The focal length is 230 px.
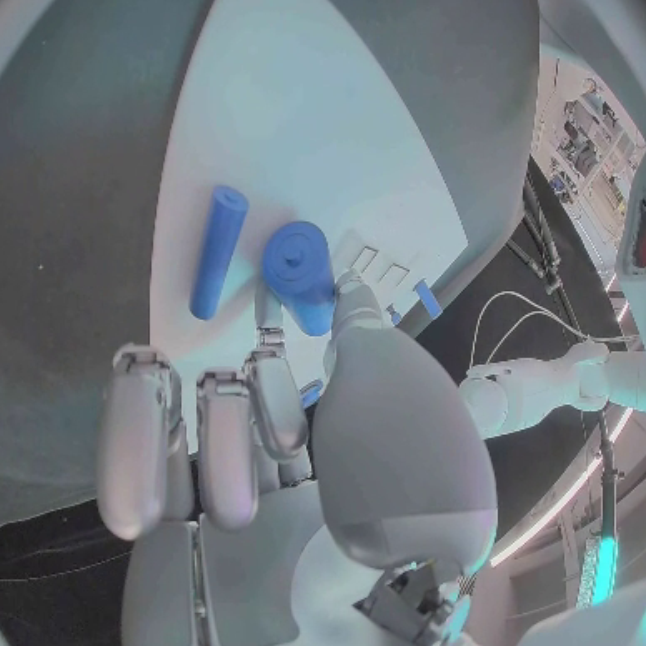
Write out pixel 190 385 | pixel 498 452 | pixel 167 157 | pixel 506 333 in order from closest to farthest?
pixel 167 157 → pixel 190 385 → pixel 506 333 → pixel 498 452

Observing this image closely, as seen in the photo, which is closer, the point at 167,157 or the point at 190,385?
the point at 167,157

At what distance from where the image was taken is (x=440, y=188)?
0.534ft

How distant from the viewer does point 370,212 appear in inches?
5.44

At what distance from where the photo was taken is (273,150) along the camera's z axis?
0.079m

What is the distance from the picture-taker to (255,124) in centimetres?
6.7

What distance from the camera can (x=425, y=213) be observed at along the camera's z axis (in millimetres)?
177

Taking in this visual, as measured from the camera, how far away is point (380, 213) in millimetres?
145

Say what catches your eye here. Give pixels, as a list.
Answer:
- short blue cylinder [302, 268]

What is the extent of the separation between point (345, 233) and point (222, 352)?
0.108 m

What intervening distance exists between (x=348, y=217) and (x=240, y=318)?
8.5 cm

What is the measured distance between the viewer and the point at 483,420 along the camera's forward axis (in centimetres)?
31.4

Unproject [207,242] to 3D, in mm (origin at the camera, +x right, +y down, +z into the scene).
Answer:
(-45, -26, 79)

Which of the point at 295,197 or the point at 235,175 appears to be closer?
the point at 235,175

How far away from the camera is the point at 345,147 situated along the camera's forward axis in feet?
0.311

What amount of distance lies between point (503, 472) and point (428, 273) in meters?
1.001

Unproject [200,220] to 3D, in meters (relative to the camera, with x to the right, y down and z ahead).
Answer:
(-0.049, -0.034, 0.080)

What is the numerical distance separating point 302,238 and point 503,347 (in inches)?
30.79
